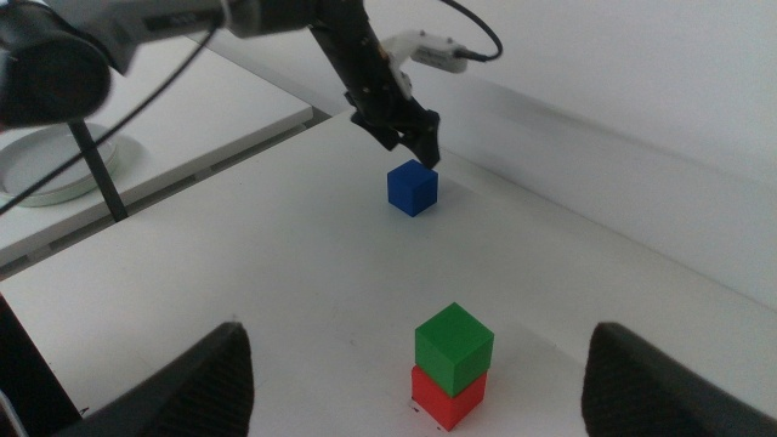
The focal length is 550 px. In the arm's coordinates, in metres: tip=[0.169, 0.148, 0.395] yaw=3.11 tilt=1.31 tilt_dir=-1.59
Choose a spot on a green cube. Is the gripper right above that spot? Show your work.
Green cube: pixel (453, 346)
Where the gripper would land: below the image
Gap right in the image ≈ 0.044 m
Gap up in the image ≈ 0.241 m
Image right, in the arm's axes = (cos(yaw), sin(yaw)) = (cos(3.11), sin(3.11)) = (-1.000, 0.032)
Image up, in the arm's axes = (-sin(yaw), cos(yaw)) = (-0.032, -1.000)
Move = gap right × image right + gap up × image up = 0.044 × (-1.000, 0.032) + 0.241 × (-0.032, -1.000) = (-0.052, -0.240) m
Target = tip + move = (0.169, 0.148) + (-0.052, -0.240) = (0.117, -0.092) m
Length of the move = √((-0.052)² + (-0.240)²) = 0.246 m
Lined up (within 0.02 m)? 0.246 ≥ 0.02, so no
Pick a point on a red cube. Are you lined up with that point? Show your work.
Red cube: pixel (447, 398)
Where the gripper would land: below the image
Gap right in the image ≈ 0.042 m
Gap up in the image ≈ 0.231 m
Image right, in the arm's axes = (cos(yaw), sin(yaw)) = (cos(3.11), sin(3.11)) = (-1.000, 0.032)
Image up, in the arm's axes = (-sin(yaw), cos(yaw)) = (-0.032, -1.000)
Move = gap right × image right + gap up × image up = 0.042 × (-1.000, 0.032) + 0.231 × (-0.032, -1.000) = (-0.049, -0.230) m
Target = tip + move = (0.169, 0.148) + (-0.049, -0.230) = (0.120, -0.082) m
Length of the move = √((-0.049)² + (-0.230)²) = 0.235 m
Lined up (within 0.02 m)? 0.235 ≥ 0.02, so no
